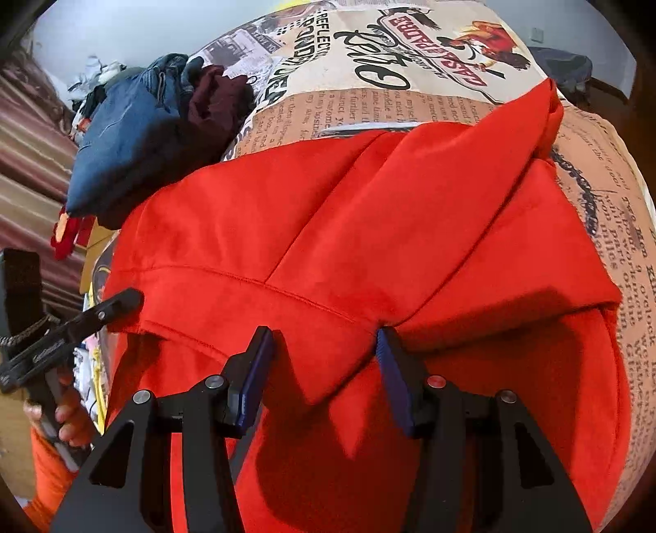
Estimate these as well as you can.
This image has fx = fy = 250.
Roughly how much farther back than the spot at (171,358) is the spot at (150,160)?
5.8 cm.
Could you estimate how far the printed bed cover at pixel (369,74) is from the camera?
20.7 cm.
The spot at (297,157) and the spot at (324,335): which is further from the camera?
The spot at (297,157).
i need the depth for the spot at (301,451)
9.8 cm.
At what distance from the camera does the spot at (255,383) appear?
8.3 cm.
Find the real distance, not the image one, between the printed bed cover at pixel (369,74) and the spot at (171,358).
32.6 cm.
